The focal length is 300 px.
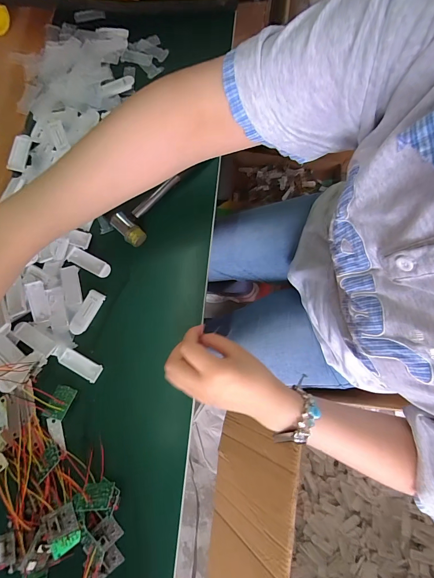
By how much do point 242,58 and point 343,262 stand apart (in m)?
0.205

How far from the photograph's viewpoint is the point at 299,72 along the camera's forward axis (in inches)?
8.83

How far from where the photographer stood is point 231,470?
2.277 feet

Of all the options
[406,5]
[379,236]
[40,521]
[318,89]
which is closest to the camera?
[406,5]

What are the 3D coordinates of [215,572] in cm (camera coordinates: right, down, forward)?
(-0.3, 62.7, 64.7)

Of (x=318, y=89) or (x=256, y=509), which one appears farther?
(x=256, y=509)

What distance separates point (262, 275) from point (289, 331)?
13.8cm

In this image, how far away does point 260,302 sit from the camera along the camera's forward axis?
64.3cm

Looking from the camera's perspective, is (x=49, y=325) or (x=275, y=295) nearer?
(x=49, y=325)

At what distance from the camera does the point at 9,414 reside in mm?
348

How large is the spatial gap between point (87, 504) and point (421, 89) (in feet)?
1.495

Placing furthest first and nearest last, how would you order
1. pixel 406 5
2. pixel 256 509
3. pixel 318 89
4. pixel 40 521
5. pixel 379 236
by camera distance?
pixel 256 509, pixel 40 521, pixel 379 236, pixel 318 89, pixel 406 5

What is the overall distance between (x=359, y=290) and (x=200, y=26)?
0.485 m

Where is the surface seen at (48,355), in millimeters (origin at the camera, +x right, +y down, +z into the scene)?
(-203, 80, 356)

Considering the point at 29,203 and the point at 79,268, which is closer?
the point at 29,203

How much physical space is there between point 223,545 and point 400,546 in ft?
1.575

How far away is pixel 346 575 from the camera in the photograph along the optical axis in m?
0.734

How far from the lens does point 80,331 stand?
1.206 feet

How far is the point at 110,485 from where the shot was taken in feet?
1.042

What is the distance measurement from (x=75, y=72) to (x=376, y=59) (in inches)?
16.51

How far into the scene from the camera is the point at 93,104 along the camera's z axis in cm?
43.4

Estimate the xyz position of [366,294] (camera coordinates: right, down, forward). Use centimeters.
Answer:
(14.6, 0.5, 29.0)

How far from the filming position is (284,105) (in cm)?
24.4
